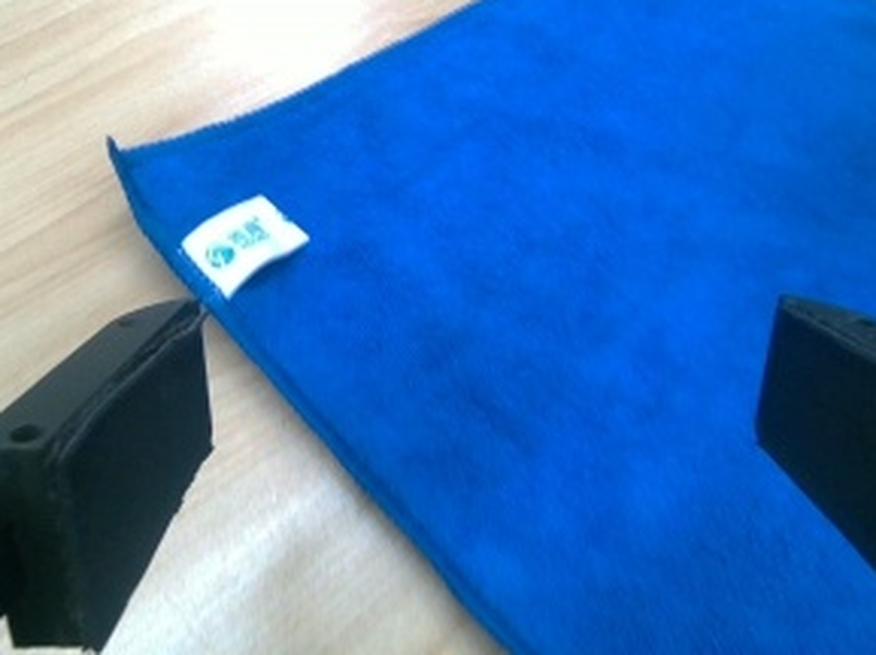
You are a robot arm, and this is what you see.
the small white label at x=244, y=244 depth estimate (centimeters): 18.6
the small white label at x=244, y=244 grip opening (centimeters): 2.1
